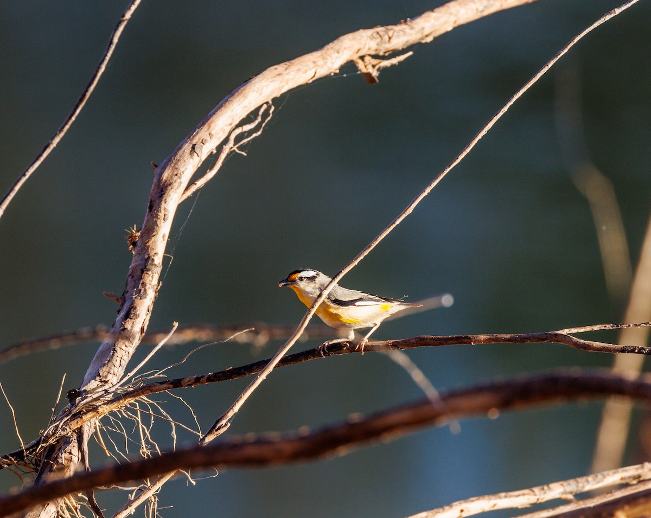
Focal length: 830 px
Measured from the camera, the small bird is 64 cm away.
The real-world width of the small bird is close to 5 cm.
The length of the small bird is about 11 cm.
